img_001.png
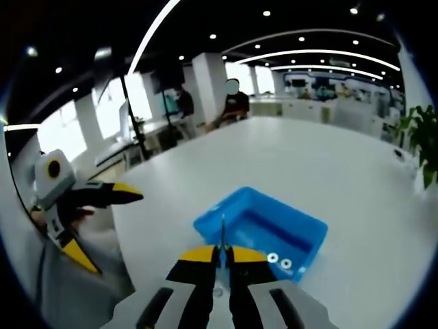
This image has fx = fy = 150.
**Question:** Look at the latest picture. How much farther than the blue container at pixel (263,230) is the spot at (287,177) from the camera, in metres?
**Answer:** 0.121 m

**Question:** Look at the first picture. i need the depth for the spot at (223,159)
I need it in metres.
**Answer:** 0.515 m

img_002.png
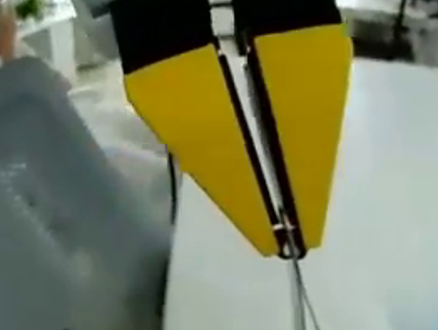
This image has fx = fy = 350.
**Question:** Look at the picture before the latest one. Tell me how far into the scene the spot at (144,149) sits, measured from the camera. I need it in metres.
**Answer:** 0.854 m

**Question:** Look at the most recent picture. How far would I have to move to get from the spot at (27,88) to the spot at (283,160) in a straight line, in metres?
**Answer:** 0.177 m

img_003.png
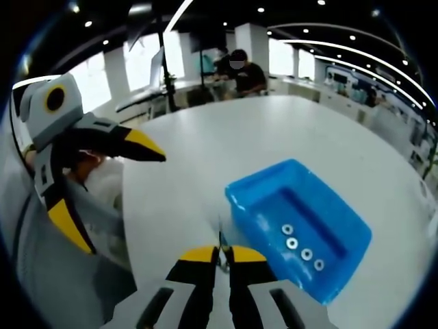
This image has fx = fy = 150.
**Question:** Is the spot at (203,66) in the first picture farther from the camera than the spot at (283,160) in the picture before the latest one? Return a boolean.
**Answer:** true

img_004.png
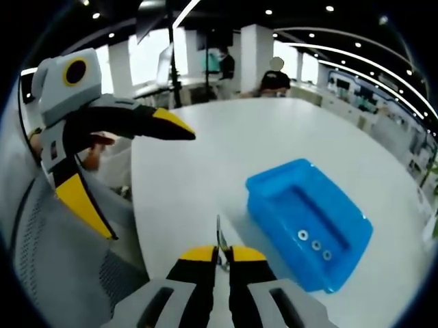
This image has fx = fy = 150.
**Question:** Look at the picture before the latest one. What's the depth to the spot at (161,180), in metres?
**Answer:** 0.264 m

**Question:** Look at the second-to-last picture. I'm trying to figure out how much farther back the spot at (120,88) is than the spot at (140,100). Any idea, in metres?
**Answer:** 2.002 m

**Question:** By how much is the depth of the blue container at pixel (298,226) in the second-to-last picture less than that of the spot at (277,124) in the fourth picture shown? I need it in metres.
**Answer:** 0.287 m

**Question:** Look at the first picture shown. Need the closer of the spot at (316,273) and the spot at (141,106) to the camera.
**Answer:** the spot at (316,273)

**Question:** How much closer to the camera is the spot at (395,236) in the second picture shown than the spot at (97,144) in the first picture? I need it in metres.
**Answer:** 2.502 m

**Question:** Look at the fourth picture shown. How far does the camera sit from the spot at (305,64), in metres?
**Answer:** 3.434 m

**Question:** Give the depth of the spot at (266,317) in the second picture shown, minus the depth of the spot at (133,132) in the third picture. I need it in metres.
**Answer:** 0.059 m

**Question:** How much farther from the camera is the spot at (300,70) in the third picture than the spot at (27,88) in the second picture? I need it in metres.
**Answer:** 3.436 m

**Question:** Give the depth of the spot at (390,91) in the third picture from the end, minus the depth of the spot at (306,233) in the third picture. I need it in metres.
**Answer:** 0.331 m

